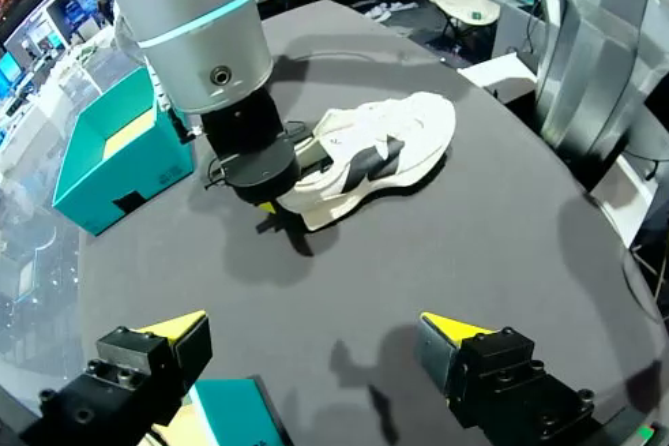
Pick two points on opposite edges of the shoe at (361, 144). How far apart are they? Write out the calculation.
True span ≈ 11.6 cm
Edge pixels: (345, 111), (382, 188)
Span in pixels = sqrt((382 - 345)^2 + (188 - 111)^2) = 85 px
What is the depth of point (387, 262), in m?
0.377
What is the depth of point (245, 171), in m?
0.242
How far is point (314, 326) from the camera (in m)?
0.351
